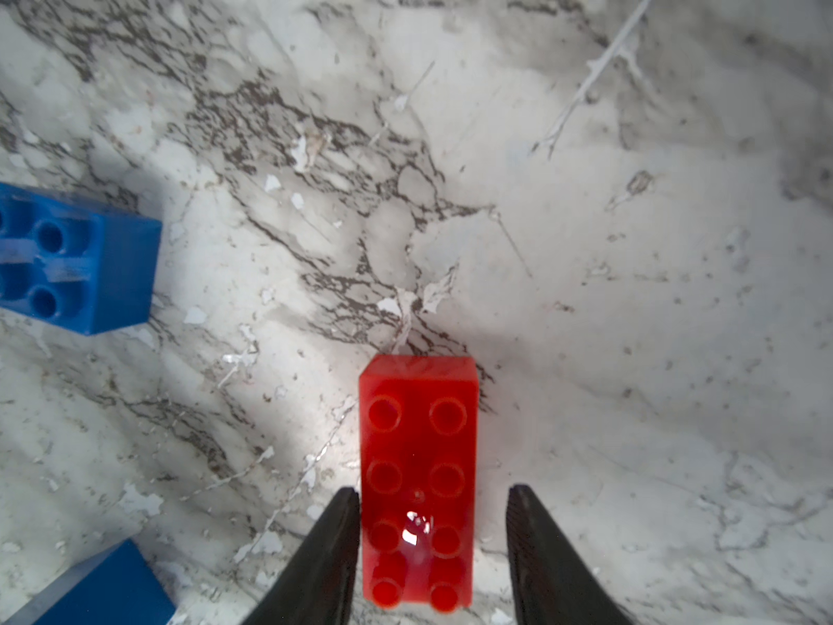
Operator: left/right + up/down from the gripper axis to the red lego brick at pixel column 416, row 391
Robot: Left: 0.003 meters; up: 0.032 meters.
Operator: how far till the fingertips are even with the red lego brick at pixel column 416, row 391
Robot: Approx. 0.007 meters.
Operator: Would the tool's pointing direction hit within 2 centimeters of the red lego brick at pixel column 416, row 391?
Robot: no
